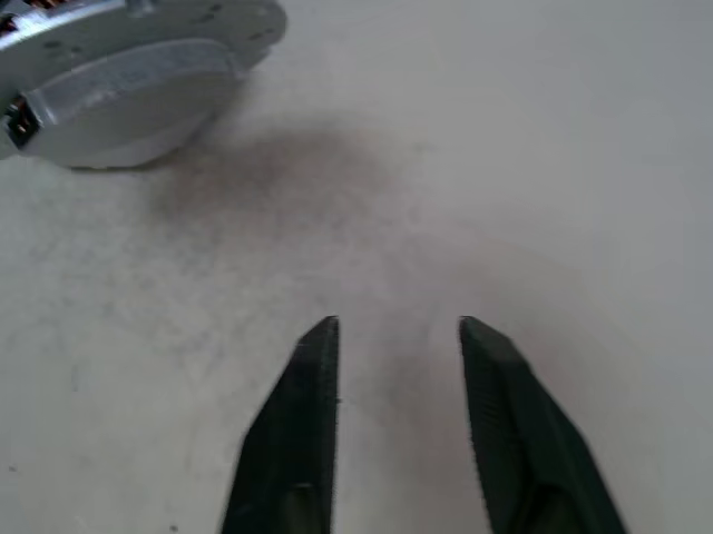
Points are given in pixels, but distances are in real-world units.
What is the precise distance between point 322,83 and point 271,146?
44mm

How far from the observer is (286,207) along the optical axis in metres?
0.187

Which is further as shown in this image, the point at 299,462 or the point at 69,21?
the point at 69,21

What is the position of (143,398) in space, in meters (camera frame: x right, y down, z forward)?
(-0.073, 0.047, 0.152)

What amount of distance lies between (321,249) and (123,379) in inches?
3.46

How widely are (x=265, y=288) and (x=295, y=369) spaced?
3.83 inches

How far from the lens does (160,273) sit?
0.171 m

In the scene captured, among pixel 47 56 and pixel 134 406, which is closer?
pixel 47 56

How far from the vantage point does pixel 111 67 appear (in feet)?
0.374

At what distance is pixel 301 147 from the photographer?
198 millimetres

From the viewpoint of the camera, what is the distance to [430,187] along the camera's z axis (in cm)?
19.5

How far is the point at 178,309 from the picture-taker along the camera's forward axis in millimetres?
166

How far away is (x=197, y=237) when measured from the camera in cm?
17.8

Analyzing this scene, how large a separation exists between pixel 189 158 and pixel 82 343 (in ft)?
0.284

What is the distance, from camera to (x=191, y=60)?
120 millimetres

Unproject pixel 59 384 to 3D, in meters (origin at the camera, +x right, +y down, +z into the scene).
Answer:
(-0.102, 0.042, 0.152)

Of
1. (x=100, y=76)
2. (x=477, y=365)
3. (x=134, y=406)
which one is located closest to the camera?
(x=477, y=365)

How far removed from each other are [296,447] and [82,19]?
0.337ft

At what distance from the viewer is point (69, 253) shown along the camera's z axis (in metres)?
0.171

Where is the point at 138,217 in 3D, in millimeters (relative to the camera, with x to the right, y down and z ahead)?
(-87, -20, 179)

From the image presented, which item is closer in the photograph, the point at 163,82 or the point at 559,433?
the point at 559,433

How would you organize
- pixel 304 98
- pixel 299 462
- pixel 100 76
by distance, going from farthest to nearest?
1. pixel 304 98
2. pixel 100 76
3. pixel 299 462

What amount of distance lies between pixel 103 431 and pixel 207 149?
0.391 ft
